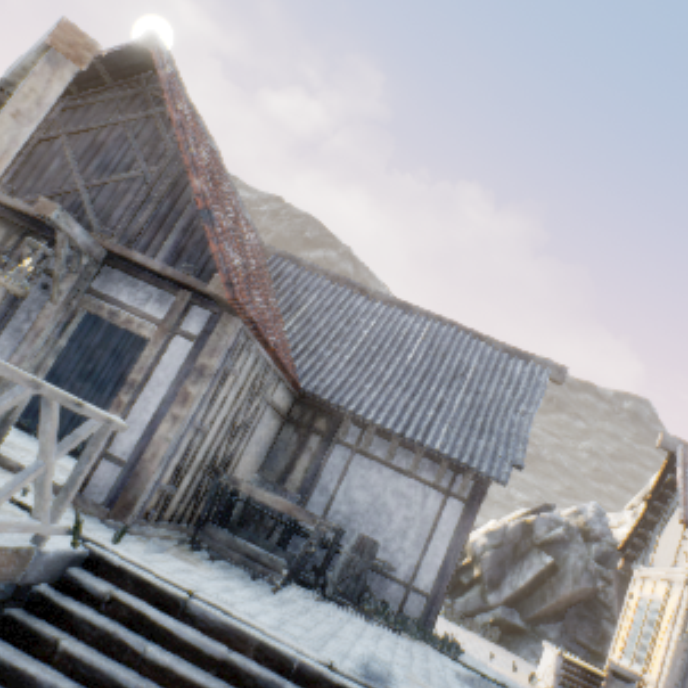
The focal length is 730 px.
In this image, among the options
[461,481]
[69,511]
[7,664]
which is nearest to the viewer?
[7,664]

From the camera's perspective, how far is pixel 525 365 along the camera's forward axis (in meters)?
16.3

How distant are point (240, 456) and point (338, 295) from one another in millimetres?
5211

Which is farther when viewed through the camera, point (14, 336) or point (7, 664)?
point (14, 336)

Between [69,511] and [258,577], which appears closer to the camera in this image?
[69,511]

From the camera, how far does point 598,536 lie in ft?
77.5

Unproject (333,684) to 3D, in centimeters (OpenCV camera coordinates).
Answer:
(-5, 292, 687)

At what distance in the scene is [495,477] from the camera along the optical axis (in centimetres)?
1345

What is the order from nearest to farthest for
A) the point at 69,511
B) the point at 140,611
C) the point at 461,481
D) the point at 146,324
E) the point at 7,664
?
the point at 7,664, the point at 140,611, the point at 69,511, the point at 146,324, the point at 461,481

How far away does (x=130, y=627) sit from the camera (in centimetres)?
692

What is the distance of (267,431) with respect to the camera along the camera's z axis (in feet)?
46.3

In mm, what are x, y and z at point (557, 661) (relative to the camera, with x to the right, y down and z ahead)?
(4170, 6014, 14689)

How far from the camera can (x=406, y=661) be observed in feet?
32.9

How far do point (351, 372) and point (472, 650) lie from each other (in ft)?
21.1

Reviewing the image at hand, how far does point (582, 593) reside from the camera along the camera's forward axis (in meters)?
22.0

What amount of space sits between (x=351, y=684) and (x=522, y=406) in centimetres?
911

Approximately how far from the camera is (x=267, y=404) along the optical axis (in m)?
13.2

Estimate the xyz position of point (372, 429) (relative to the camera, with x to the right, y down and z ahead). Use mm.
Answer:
(611, 1574, 14412)

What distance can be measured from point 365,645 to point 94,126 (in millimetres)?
8052

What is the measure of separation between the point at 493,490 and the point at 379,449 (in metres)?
65.5

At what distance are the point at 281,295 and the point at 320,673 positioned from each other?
10515 mm

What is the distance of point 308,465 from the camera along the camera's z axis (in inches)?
582
